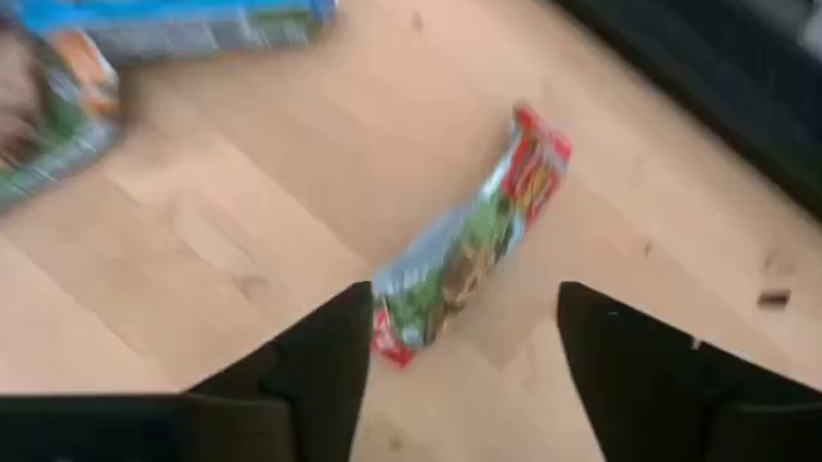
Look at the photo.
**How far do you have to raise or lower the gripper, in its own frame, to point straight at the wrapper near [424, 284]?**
0.037m down

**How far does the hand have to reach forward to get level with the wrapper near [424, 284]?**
0.076m

